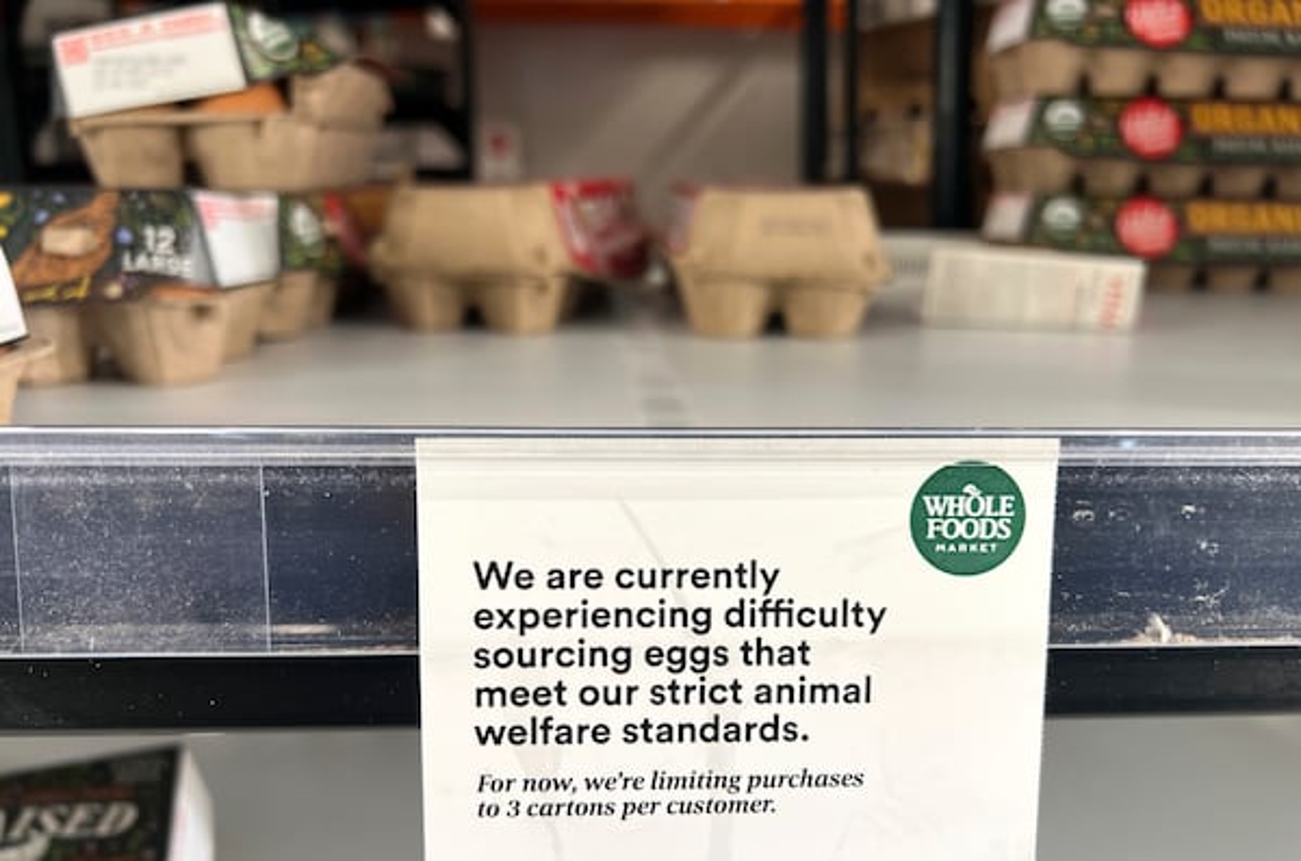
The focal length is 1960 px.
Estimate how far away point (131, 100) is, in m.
0.937
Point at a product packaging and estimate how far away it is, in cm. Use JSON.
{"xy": [1031, 289], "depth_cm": 97.3}
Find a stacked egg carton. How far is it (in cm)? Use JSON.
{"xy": [506, 250], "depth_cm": 93.5}
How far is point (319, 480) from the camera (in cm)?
63.1
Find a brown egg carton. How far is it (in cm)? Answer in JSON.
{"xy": [246, 139], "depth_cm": 96.9}
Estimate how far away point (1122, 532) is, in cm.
64.1
